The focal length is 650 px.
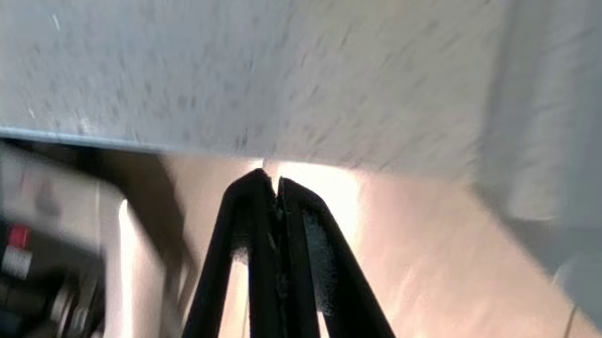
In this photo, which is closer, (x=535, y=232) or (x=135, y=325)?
(x=535, y=232)

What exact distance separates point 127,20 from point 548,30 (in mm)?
154

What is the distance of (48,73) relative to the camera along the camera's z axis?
0.265 meters

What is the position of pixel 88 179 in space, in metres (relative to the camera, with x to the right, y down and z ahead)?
(-0.331, 0.016, 0.982)

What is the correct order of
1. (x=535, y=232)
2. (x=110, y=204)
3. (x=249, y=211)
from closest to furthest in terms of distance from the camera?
1. (x=249, y=211)
2. (x=535, y=232)
3. (x=110, y=204)

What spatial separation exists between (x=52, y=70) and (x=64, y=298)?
0.858 metres

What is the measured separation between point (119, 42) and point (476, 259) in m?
1.119

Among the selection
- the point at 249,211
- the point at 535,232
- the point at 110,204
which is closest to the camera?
the point at 249,211

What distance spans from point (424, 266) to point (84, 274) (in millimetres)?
647

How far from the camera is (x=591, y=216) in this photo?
0.224m

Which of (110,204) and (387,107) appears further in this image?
(110,204)

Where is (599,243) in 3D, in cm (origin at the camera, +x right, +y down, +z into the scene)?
(9.5, 2.5, 22.2)

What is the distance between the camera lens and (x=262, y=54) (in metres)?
0.267

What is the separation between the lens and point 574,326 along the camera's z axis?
51.09 inches

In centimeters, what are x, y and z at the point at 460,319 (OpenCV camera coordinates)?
(30.8, 29.6, 129.6)

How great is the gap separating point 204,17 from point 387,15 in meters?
0.071

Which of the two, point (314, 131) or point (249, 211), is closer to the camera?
point (249, 211)

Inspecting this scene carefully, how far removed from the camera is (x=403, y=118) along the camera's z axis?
0.902ft

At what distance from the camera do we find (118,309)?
0.989 meters

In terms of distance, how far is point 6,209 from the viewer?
3.156 feet

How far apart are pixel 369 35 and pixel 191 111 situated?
0.077 metres

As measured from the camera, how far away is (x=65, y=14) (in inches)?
10.23

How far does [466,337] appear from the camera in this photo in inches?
51.26
